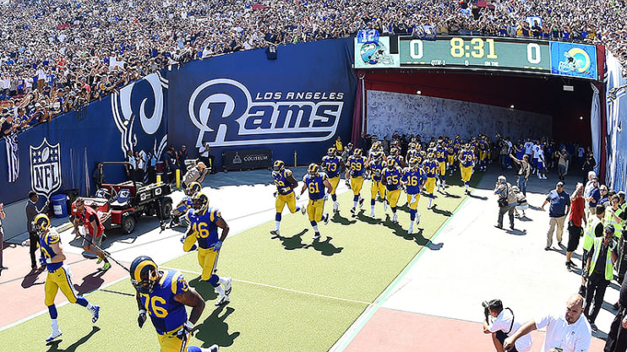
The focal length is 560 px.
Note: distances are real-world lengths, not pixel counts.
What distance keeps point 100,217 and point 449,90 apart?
65.3 ft

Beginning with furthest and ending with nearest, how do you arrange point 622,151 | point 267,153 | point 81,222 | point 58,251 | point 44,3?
point 44,3 > point 267,153 > point 622,151 > point 81,222 > point 58,251

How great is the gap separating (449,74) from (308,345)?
73.8ft

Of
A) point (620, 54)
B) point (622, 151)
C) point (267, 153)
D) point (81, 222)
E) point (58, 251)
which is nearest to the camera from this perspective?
point (58, 251)

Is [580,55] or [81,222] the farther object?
[580,55]

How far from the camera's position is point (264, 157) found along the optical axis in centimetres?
2579

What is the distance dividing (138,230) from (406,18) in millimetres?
21116

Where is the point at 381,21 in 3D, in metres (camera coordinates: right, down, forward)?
(3.49, -8.07, 30.05)

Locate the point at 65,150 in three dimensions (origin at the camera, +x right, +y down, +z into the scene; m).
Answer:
(-8.08, -0.83, 17.70)

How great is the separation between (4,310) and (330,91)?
19.0 meters

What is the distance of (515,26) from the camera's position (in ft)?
88.8

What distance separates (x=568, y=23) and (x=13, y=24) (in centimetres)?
4045

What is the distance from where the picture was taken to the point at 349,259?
1309 cm

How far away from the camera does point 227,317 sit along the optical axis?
974cm

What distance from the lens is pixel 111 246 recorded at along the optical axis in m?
14.4

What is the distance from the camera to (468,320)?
391 inches

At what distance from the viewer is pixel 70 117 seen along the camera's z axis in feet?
58.8

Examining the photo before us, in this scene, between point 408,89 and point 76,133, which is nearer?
point 76,133

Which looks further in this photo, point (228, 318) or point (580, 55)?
point (580, 55)

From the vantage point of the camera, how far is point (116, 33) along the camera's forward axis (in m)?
36.4

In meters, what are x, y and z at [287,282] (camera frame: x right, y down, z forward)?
(-0.54, 2.19, 11.50)

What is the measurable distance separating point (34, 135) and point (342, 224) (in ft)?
31.7

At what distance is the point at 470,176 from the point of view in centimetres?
2273
